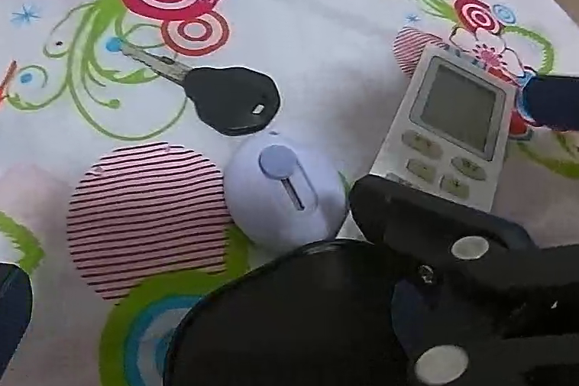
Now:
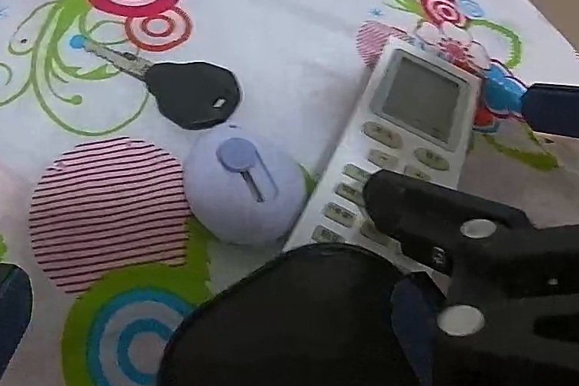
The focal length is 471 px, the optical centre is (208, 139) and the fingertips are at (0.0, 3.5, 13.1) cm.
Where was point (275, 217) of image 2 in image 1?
[315, 225]
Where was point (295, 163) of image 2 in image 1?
[336, 172]
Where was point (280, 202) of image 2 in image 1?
[320, 211]
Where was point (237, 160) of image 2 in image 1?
[277, 167]
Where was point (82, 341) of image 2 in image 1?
[120, 347]
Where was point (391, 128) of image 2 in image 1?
[429, 136]
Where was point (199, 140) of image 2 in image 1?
[240, 146]
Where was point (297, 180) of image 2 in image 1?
[337, 189]
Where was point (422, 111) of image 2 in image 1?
[459, 120]
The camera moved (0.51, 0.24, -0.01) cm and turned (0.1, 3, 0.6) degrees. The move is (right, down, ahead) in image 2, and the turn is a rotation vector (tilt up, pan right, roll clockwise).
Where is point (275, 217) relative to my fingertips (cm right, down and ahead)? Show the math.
In image 1: (315, 225)
Lens distortion: too large to triangulate
Estimated depth: about 14.4 cm
Right of the camera = (x - centre x) * depth / focal length = (275 - 208) * 14.4 / 471 = 2.0 cm
Down from the camera = (y - centre y) * depth / focal length = (217 - 139) * 14.4 / 471 = 2.4 cm
Offset = (right, down, depth) - fingertips = (2.0, 2.4, 14.4) - (0.0, 3.5, 13.1) = (2.0, -1.1, 1.3) cm
Is that point where the fingertips would close? no
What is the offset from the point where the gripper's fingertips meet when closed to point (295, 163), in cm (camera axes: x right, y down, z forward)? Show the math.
In image 1: (336, 172)
Lens distortion: too large to triangulate
Estimated depth: about 15.7 cm
Right of the camera = (x - centre x) * depth / focal length = (295 - 208) * 15.7 / 471 = 2.9 cm
Down from the camera = (y - centre y) * depth / focal length = (163 - 139) * 15.7 / 471 = 0.8 cm
Offset = (right, down, depth) - fingertips = (2.9, 0.8, 15.7) - (0.0, 3.5, 13.1) = (2.9, -2.7, 2.6) cm
Is that point where the fingertips would close? no
